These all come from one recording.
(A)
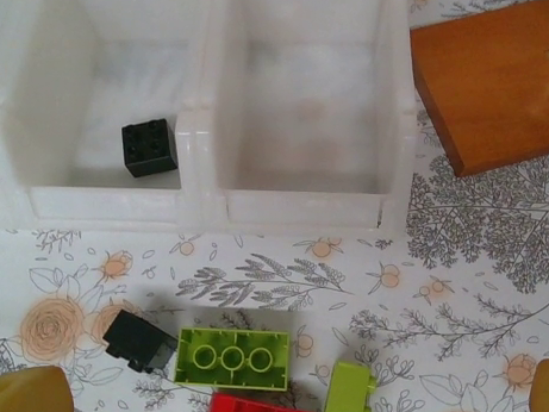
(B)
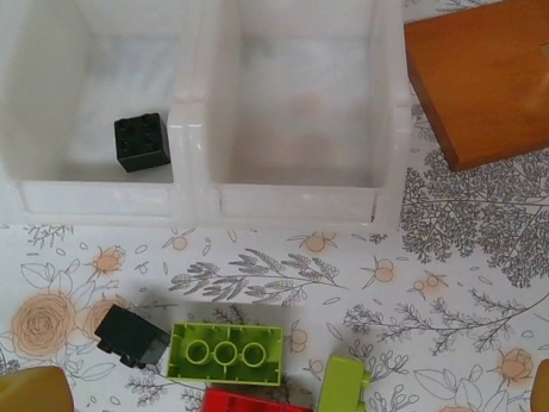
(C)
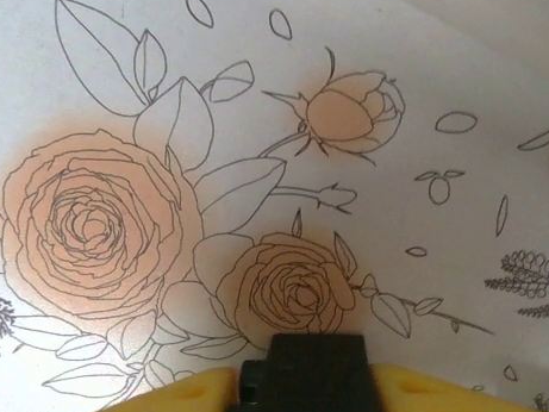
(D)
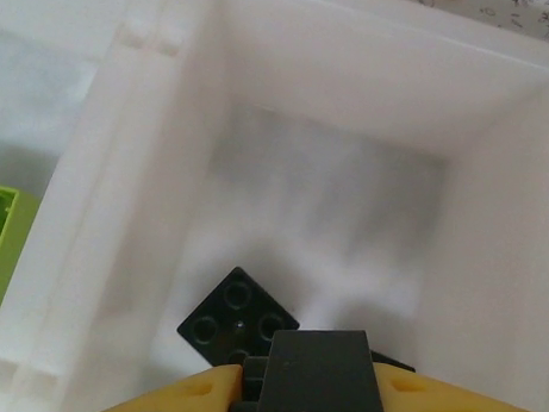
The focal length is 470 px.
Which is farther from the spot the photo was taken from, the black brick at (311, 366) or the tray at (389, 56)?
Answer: the tray
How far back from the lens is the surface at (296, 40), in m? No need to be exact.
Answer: about 0.15 meters
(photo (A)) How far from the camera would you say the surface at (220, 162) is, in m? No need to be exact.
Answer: about 0.27 meters
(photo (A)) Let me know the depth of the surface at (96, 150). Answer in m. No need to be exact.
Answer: about 0.35 meters
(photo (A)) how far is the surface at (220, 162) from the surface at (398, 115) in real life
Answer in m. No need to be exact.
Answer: about 0.10 meters
